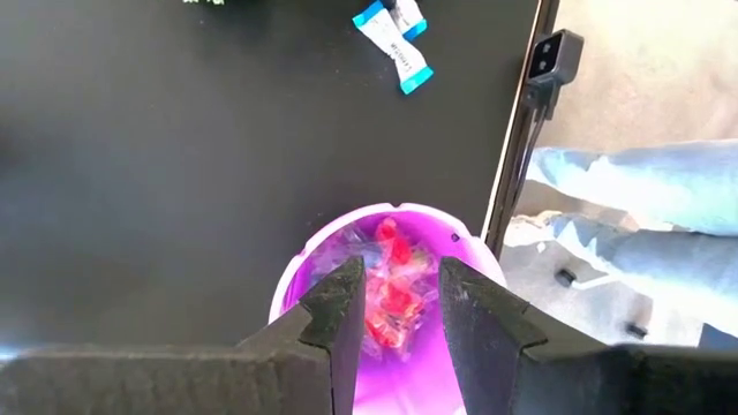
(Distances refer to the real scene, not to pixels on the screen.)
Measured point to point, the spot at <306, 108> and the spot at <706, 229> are 0.824 metres apart.
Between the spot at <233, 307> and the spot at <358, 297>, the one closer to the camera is the spot at <358, 297>.
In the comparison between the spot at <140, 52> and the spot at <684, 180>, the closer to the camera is the spot at <140, 52>.
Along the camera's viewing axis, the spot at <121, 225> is 0.345 metres out.
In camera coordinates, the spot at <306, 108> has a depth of 0.371 metres.
